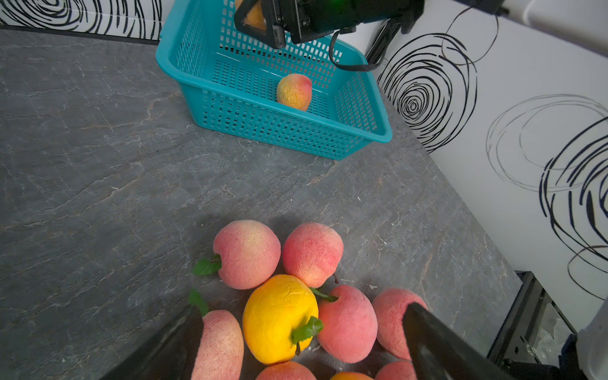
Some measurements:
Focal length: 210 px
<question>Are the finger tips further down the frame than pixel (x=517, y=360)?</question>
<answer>No.</answer>
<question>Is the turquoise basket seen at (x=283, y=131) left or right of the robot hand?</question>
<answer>I'm going with left.</answer>
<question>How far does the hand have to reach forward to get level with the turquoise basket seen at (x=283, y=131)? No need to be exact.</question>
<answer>The turquoise basket seen at (x=283, y=131): 0.28 metres.</answer>
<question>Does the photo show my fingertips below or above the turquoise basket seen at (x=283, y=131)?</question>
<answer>The fingertips appear below the turquoise basket seen at (x=283, y=131) in the photo.</answer>
